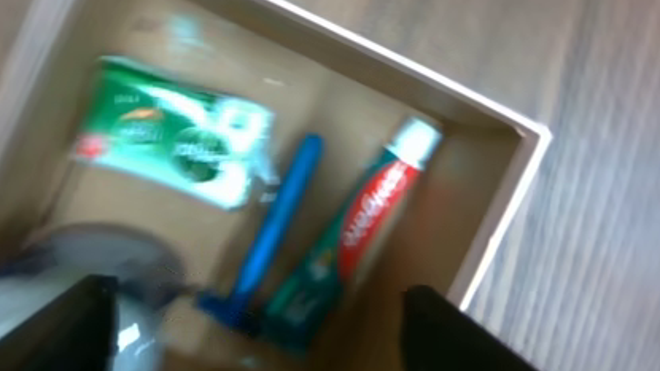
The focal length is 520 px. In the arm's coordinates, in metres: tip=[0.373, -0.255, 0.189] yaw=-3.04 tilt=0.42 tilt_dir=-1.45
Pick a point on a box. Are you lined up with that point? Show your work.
Box: at (256, 48)
Where the gripper would land: (255, 175)
Gap right in the picture ≈ 0.000 m
Gap up in the picture ≈ 0.067 m
Picture right, in the arm's axes = (cos(yaw), sin(yaw)) = (cos(-3.04), sin(-3.04)) = (-0.995, -0.101)
Picture up, in the arm's axes = (-sin(yaw), cos(yaw)) = (0.101, -0.995)
Move = gap right × picture right + gap up × picture up = 0.000 × (-0.995, -0.101) + 0.067 × (0.101, -0.995) = (0.007, -0.067) m
Target = tip + move = (0.373, -0.255) + (0.007, -0.067) = (0.380, -0.322) m
Distance to move = √(0.007² + (-0.067)²) = 0.067 m
Lined up (within 0.02 m)? 0.067 ≥ 0.02, so no
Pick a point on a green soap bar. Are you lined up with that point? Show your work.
Green soap bar: at (170, 132)
Where the gripper would land: (255, 175)
Gap right in the picture ≈ -0.043 m
Gap up in the picture ≈ 0.021 m
Picture right, in the arm's axes = (cos(yaw), sin(yaw)) = (cos(-3.04), sin(-3.04)) = (-0.995, -0.101)
Picture up, in the arm's axes = (-sin(yaw), cos(yaw)) = (0.101, -0.995)
Move = gap right × picture right + gap up × picture up = -0.043 × (-0.995, -0.101) + 0.021 × (0.101, -0.995) = (0.045, -0.017) m
Target = tip + move = (0.373, -0.255) + (0.045, -0.017) = (0.418, -0.272) m
Distance to move = √(0.045² + (-0.017)²) = 0.048 m
Lined up (within 0.02 m)? 0.048 ≥ 0.02, so no
